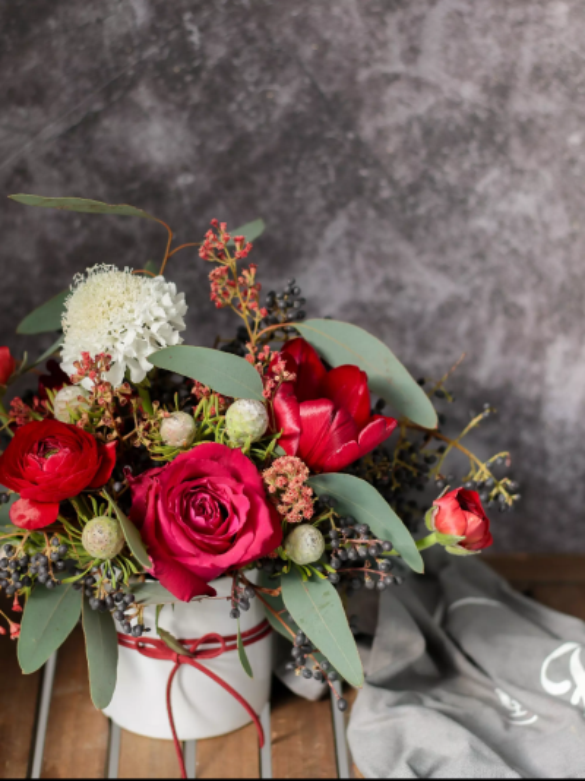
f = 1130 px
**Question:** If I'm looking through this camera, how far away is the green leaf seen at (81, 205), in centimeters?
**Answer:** Around 67.0 centimeters.

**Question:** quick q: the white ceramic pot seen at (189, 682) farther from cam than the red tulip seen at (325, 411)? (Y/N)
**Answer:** Y

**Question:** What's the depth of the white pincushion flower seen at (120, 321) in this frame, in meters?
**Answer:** Approximately 0.642 meters.

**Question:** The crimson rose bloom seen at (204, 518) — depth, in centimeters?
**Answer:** The camera is 61.4 centimeters from the crimson rose bloom seen at (204, 518).

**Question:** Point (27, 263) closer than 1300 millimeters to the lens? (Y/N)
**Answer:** Y

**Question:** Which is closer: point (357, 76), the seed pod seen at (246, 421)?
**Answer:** It's the seed pod seen at (246, 421).

